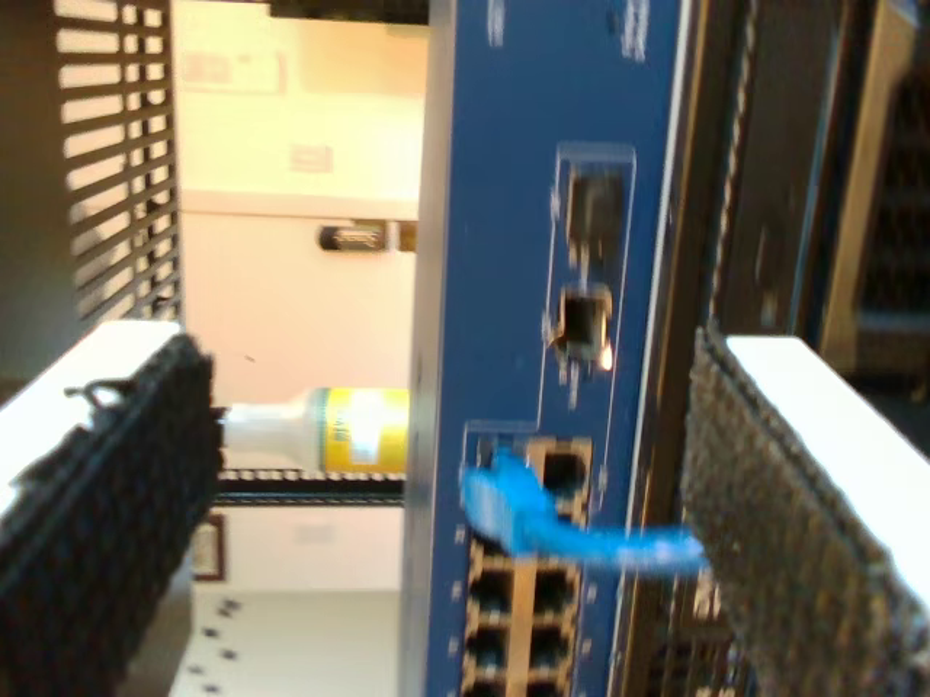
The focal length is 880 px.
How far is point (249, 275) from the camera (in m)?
2.48
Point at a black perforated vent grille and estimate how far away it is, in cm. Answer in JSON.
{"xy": [895, 286], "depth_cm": 17.2}
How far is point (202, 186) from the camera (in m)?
2.40
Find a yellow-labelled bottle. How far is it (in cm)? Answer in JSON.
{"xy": [340, 429], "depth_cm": 66.4}
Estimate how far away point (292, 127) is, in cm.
240.3
